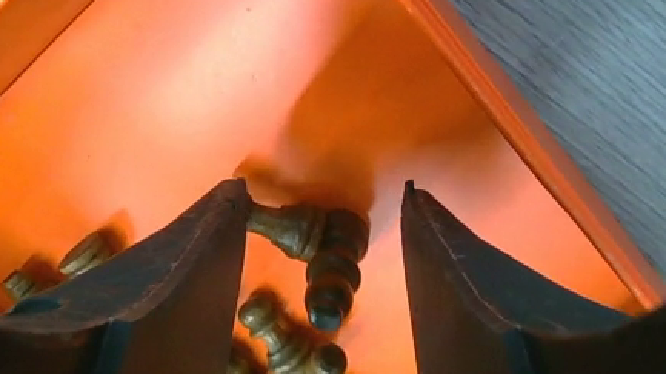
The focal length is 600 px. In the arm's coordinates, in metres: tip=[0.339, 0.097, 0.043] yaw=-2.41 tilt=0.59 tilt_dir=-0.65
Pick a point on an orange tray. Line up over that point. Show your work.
Orange tray: at (223, 17)
Where the gripper would land: (335, 159)
Offset right in the picture ≈ -0.030 m
Offset up in the picture ≈ 0.039 m
Picture right, in the arm's axes = (cos(yaw), sin(yaw)) = (cos(-2.41), sin(-2.41)) = (-0.744, -0.668)
Picture up, in the arm's axes = (-sin(yaw), cos(yaw)) = (0.668, -0.744)
Move = offset right × picture right + offset up × picture up = -0.030 × (-0.744, -0.668) + 0.039 × (0.668, -0.744) = (0.048, -0.009) m
Goal = tip + move = (0.339, 0.097) + (0.048, -0.009) = (0.387, 0.088) m
Distance to move = √(0.048² + (-0.009)²) = 0.049 m
Lined up before moving (within 0.02 m)? 0.049 ≥ 0.02, so no
